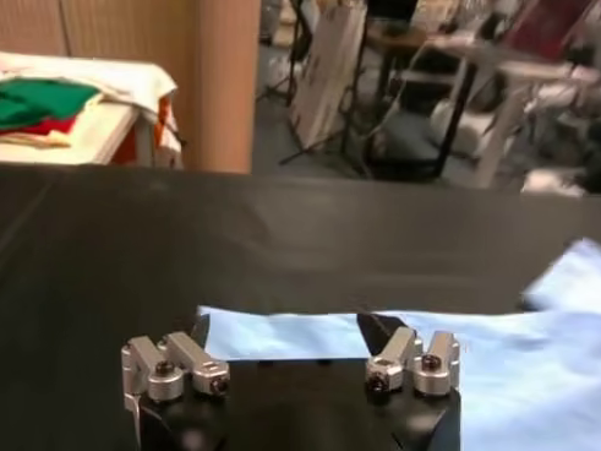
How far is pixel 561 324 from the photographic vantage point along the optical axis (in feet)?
1.185

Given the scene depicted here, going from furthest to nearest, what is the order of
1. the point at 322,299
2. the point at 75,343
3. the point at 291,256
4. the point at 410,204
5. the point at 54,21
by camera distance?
the point at 54,21, the point at 410,204, the point at 291,256, the point at 322,299, the point at 75,343

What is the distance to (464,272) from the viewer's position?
42.4cm

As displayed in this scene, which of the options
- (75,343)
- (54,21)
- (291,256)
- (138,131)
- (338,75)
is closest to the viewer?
(75,343)

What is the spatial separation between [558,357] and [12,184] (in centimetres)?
57.5

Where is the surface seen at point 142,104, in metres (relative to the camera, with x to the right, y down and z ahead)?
(-0.303, -0.230, 0.747)

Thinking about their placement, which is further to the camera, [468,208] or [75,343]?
[468,208]

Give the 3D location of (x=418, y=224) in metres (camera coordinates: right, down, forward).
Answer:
(0.138, -0.001, 0.489)

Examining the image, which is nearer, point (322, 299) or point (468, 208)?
point (322, 299)

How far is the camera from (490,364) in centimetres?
32.1

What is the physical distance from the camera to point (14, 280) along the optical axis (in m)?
0.326

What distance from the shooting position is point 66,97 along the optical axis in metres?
0.625

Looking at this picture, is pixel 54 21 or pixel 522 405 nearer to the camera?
pixel 522 405

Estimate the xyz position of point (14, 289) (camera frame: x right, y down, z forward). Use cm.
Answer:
(-24.0, 5.4, 31.7)

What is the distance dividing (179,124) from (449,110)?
2.016 meters

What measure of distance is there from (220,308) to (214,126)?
4.727ft

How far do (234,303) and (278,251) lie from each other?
0.085 m

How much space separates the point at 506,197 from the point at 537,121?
3389 millimetres

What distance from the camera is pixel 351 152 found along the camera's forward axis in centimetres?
254.6

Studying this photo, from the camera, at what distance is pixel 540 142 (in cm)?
334.0

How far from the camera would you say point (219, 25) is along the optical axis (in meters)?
1.435

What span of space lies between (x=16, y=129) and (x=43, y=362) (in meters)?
0.402

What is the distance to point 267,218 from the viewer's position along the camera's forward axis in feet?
1.495
